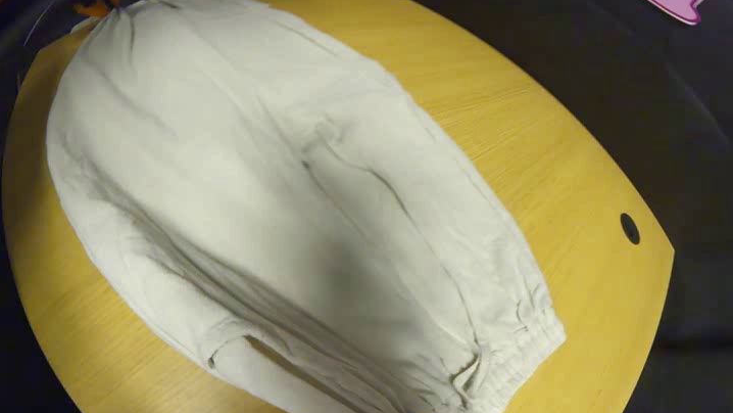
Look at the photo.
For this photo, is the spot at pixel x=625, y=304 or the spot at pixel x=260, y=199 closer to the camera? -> the spot at pixel x=260, y=199
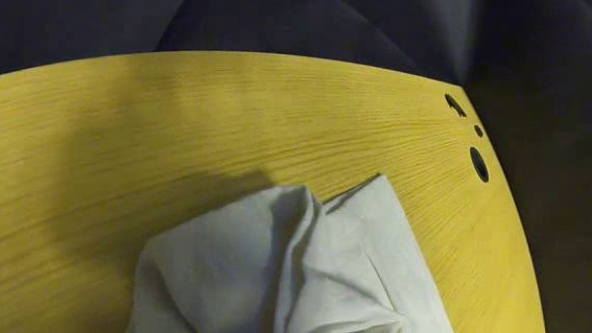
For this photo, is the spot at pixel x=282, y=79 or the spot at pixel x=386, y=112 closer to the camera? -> the spot at pixel x=282, y=79
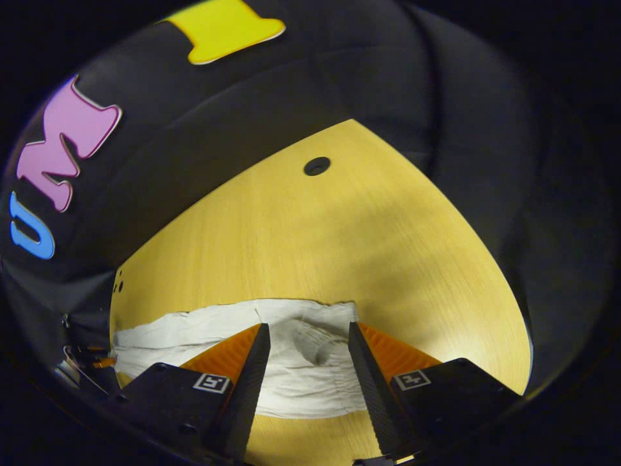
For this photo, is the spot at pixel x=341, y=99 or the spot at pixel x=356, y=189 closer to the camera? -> the spot at pixel x=356, y=189
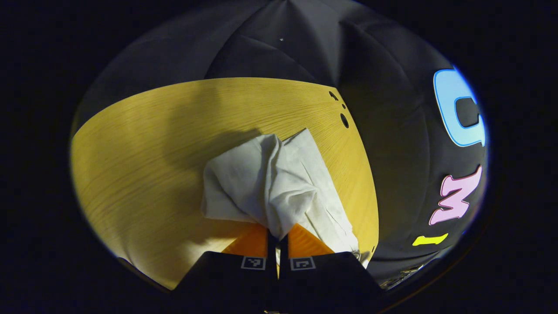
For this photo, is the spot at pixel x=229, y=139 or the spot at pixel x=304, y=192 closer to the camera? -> the spot at pixel x=229, y=139
